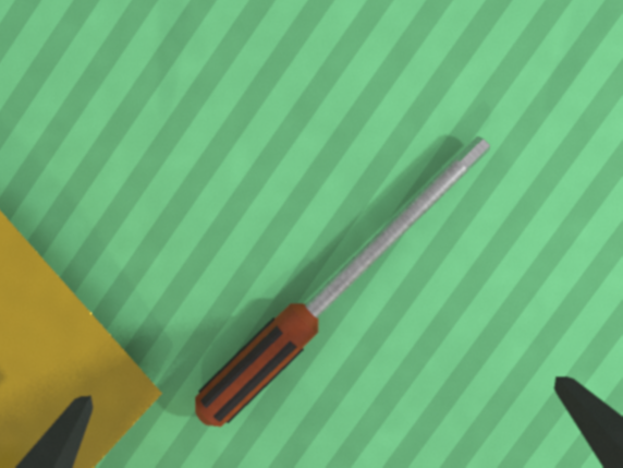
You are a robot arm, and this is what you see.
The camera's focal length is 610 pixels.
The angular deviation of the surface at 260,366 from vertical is 82°.
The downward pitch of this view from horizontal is 84°.
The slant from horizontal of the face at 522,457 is 0°.
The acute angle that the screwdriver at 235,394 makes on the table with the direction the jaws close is 42°.
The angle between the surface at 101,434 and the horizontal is 50°.
